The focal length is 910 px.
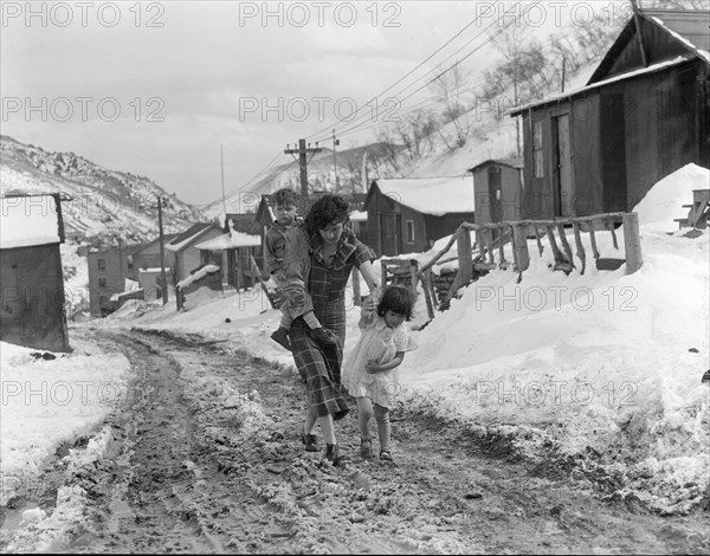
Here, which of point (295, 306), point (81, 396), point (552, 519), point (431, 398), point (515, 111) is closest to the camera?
point (552, 519)

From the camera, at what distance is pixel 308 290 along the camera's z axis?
6.92 meters

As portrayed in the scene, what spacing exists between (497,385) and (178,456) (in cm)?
314

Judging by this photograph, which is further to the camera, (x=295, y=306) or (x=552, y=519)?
(x=295, y=306)

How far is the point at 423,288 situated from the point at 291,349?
9.76 m

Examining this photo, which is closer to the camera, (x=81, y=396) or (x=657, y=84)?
(x=81, y=396)

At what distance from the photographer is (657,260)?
11.4 meters

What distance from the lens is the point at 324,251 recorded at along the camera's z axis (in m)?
6.86

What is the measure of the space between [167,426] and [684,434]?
5119 millimetres

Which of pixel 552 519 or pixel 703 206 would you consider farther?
pixel 703 206

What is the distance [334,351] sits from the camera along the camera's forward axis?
22.9 feet

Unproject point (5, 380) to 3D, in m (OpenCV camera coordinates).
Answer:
(-5.04, 1.48, 13.14)

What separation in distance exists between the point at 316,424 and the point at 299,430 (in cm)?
39

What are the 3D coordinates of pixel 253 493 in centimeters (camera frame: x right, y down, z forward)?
(-66, 141, 596)

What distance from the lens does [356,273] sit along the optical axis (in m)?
23.4

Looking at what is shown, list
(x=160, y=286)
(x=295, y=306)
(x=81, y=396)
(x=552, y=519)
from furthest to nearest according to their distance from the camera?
(x=160, y=286) → (x=81, y=396) → (x=295, y=306) → (x=552, y=519)

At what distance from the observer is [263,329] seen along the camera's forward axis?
2548 cm

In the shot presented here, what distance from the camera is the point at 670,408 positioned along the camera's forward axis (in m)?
6.57

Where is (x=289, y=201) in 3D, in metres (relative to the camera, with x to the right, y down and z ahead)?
(-0.49, -0.57, 6.84)

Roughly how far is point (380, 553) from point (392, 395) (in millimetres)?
2402

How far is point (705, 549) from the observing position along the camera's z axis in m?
4.54

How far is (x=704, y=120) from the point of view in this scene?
1691cm

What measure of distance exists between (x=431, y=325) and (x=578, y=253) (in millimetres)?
2610
